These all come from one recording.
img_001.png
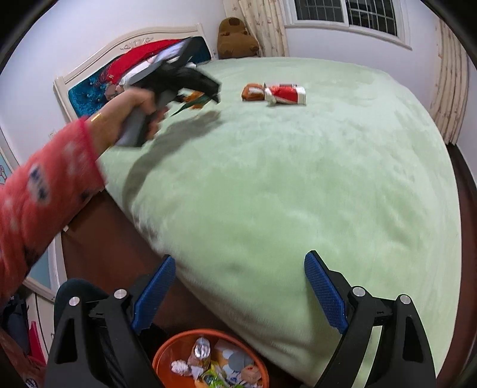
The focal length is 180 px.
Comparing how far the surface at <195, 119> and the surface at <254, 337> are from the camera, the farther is the surface at <195, 119>.
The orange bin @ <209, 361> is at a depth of 0.303 m.
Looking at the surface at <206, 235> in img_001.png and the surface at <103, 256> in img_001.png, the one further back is the surface at <103, 256> in img_001.png.
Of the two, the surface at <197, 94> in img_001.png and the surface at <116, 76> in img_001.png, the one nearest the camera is the surface at <197, 94> in img_001.png.
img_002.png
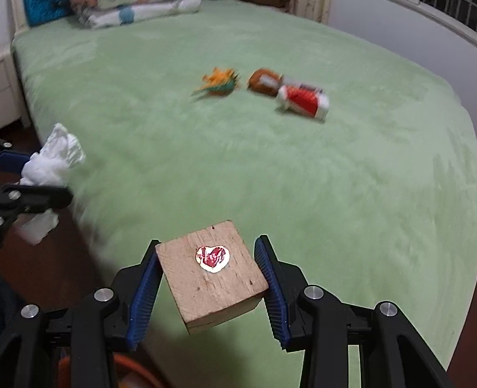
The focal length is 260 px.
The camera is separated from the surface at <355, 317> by 0.072 m.
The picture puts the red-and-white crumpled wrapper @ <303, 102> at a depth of 0.379 m.
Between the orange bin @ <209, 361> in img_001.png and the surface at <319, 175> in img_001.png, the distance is 0.429 m.
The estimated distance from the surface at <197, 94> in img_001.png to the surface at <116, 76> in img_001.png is 1.033 m.
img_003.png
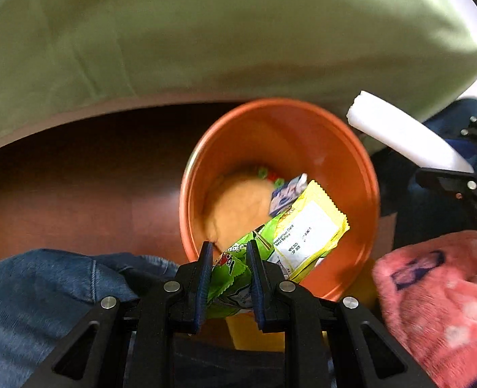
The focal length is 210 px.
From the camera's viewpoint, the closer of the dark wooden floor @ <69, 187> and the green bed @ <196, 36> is the green bed.
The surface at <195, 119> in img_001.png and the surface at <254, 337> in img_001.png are 0.388 m apart.
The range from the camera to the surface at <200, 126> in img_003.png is 0.469 m.
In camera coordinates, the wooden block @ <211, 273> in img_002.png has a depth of 0.099 m.
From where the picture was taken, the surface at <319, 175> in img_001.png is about 0.174 m away.
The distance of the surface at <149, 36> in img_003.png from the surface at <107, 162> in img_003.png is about 0.386 m.
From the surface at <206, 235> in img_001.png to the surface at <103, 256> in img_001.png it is 1.050 m.
